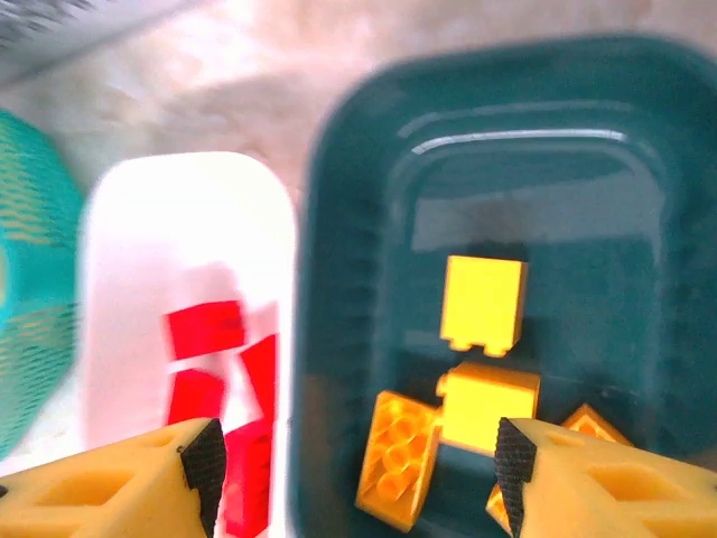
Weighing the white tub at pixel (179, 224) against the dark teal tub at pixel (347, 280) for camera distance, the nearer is the dark teal tub.
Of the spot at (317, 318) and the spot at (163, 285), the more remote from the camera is the spot at (163, 285).
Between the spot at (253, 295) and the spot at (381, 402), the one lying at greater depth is the spot at (253, 295).
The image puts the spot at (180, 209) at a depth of 31.2 cm.
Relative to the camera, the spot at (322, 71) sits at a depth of 27.4 cm.
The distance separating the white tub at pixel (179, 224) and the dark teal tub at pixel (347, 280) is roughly 15.5 cm.
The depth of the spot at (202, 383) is 29.4 cm.
